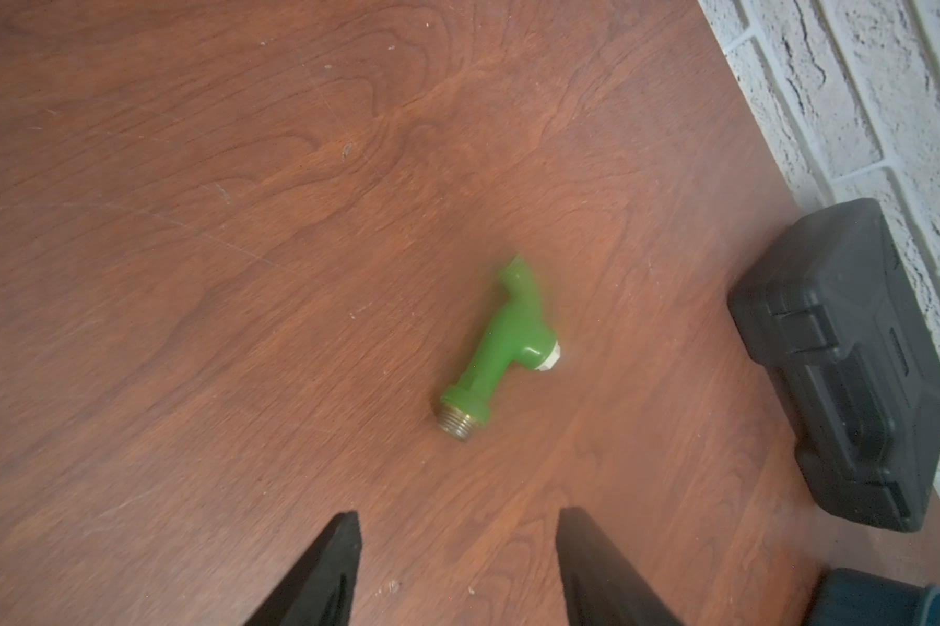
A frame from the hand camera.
1. What is the depth gap between the gripper fingertips and the green plastic tap fitting, along the approach direction only? Tell me briefly.
11 cm.
2. How far do I need to slide sideways to line up with the green plastic tap fitting? Tell me briefly.
Probably 3 cm right.
